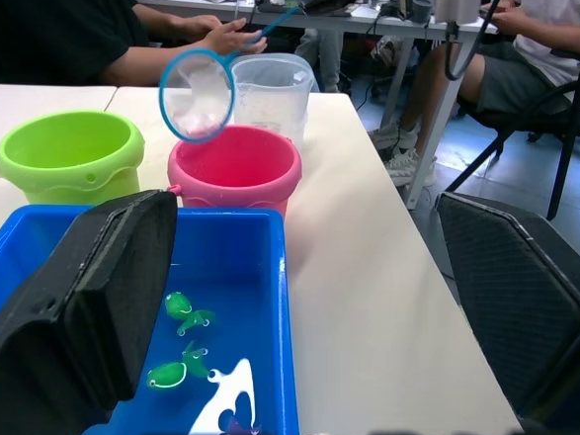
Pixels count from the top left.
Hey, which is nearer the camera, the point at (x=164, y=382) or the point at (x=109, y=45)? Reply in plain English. Of the two, the point at (x=164, y=382) and the point at (x=109, y=45), the one nearest the camera is the point at (x=164, y=382).
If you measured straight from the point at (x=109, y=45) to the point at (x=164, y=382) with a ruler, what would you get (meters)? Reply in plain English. Taking depth into account, the point at (x=109, y=45) and the point at (x=164, y=382) are 0.823 m apart.
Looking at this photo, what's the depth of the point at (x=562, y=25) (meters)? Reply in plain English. The range from the camera to the point at (x=562, y=25) is 1.212 m.
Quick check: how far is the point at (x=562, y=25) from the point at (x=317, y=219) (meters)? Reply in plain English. Between the point at (x=562, y=25) and the point at (x=317, y=219), the distance is 1.292 m.
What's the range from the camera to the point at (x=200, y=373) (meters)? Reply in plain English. The camera sees the point at (x=200, y=373) at a depth of 0.242 m.
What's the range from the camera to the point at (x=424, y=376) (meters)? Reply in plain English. The z-distance from the camera to the point at (x=424, y=376) is 0.271 m.
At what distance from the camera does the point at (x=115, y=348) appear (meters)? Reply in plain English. The point at (x=115, y=348) lies at roughly 0.062 m from the camera.
